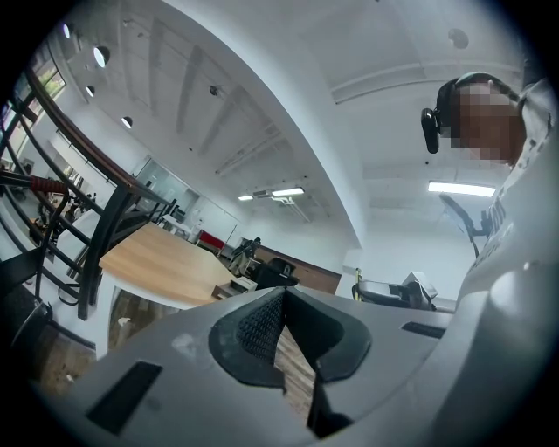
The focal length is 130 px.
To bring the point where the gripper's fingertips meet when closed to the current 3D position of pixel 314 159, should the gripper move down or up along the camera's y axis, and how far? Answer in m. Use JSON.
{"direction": "up", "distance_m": 0.746}

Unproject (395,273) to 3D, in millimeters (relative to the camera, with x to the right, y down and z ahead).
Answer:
(2390, 1075, 2194)

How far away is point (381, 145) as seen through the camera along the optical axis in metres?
1.815

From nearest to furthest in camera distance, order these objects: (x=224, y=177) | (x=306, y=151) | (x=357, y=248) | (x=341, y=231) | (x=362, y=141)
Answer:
(x=306, y=151) < (x=362, y=141) < (x=357, y=248) < (x=341, y=231) < (x=224, y=177)

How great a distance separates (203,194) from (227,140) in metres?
2.898

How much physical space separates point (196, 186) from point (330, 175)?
5.899 m

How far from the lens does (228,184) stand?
241.81 inches

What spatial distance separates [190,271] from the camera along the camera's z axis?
633 millimetres

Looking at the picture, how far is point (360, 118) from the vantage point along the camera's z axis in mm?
1625

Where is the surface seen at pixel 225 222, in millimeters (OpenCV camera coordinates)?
(-2683, -38, 6039)

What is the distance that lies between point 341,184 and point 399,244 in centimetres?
218.8

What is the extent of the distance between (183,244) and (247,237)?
510.3 centimetres

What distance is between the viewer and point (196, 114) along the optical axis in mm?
2940

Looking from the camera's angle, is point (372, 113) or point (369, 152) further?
point (369, 152)

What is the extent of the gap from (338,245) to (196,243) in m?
5.335

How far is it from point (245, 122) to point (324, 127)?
2360 mm

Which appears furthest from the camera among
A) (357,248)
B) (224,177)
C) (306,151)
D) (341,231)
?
(224,177)

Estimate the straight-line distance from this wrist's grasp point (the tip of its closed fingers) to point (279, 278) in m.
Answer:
1.341

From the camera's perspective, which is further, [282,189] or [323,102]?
[282,189]

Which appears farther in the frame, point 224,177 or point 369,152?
point 224,177

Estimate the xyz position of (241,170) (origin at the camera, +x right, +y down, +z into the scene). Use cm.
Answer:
(-156.2, -202.3, 479.7)

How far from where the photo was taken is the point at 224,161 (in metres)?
4.535

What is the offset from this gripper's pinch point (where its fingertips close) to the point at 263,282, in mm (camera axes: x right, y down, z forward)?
(-211, 596, 1254)

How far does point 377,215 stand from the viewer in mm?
3048

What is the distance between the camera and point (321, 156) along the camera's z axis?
1.355 m

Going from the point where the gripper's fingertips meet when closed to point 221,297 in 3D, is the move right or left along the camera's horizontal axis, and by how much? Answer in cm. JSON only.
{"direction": "left", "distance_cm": 27.2}

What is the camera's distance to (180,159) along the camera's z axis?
4.608m
